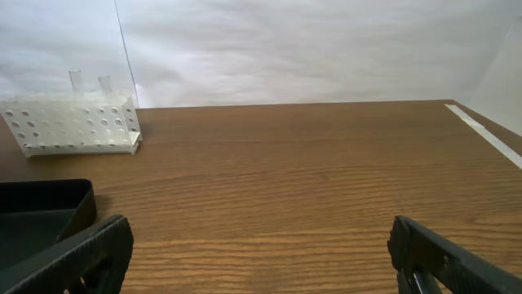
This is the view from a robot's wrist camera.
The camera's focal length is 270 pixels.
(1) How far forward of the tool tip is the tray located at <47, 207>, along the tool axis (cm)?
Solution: 15.0 centimetres
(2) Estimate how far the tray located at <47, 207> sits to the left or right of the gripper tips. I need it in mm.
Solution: left: 279 millimetres
